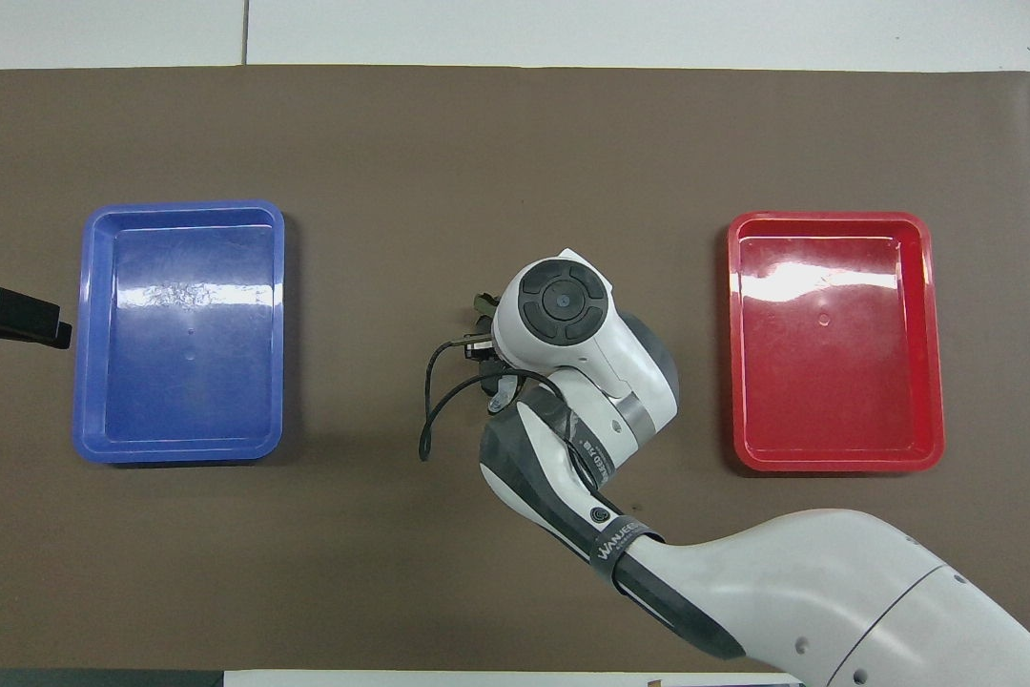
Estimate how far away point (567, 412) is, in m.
0.511
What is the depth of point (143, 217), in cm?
85.8
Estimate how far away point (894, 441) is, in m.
0.841
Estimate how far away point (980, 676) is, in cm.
32.7
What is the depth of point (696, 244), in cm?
87.7
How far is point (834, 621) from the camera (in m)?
0.364
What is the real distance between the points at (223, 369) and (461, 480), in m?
0.341
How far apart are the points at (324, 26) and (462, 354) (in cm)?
50.2
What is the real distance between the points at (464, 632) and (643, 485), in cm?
29.0
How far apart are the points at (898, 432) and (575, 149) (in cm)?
56.2
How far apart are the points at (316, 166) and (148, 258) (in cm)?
25.5
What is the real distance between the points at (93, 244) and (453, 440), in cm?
53.2
